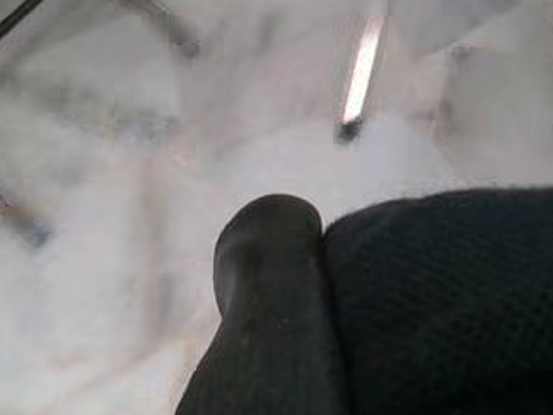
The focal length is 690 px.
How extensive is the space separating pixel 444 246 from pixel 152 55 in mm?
1091

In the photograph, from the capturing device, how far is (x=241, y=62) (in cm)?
107.7

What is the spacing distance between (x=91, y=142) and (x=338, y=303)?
3.249 ft

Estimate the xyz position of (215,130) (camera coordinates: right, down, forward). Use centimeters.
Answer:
(-8.6, -11.1, 100.2)

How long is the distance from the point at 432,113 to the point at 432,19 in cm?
20.3

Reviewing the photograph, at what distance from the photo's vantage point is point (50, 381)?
82.1cm

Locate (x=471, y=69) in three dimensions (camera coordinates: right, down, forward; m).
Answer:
(0.296, -0.207, 1.024)

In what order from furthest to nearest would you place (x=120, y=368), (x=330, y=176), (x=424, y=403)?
(x=330, y=176) → (x=120, y=368) → (x=424, y=403)

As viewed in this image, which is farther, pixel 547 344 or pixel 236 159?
pixel 236 159

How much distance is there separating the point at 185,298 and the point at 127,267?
93 millimetres

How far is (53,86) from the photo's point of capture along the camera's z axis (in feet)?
3.565

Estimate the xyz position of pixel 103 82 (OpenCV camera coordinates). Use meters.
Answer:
(-0.271, -0.196, 1.081)

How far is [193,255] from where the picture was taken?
35.10 inches

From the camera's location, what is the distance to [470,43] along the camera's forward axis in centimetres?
105.5

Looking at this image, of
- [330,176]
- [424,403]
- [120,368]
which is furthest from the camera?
[330,176]

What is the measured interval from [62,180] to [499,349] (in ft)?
3.209

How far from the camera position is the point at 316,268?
2.90 inches

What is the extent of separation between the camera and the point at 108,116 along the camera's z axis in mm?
1037

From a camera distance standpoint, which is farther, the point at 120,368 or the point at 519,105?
the point at 519,105

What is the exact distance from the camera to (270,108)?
101.7 centimetres

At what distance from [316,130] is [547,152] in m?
0.317

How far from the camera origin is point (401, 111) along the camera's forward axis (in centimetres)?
98.9

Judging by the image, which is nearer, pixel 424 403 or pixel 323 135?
pixel 424 403
